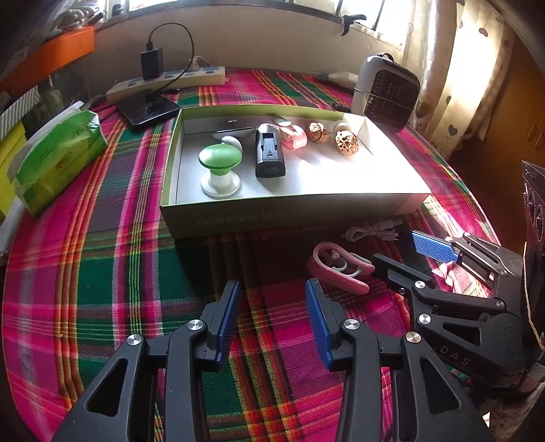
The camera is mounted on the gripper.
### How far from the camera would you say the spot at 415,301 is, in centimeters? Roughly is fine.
about 10 cm

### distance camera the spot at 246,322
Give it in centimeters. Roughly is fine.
about 12 cm

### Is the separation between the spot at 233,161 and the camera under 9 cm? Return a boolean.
false

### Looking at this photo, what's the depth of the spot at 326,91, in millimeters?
about 396 mm

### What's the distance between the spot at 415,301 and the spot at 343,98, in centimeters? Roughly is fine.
about 46 cm

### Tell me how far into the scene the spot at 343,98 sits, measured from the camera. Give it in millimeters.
about 393 mm

